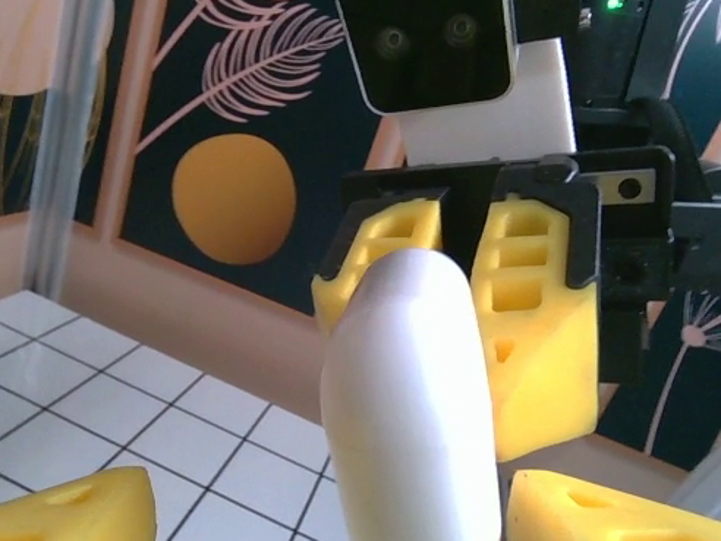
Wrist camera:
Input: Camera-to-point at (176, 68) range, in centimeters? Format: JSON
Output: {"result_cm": 74.4}
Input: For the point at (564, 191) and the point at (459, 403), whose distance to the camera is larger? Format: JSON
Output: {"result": "point at (564, 191)"}
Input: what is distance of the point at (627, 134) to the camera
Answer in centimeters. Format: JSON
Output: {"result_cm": 24.4}
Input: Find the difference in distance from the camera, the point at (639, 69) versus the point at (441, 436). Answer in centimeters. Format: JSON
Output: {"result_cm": 15.2}
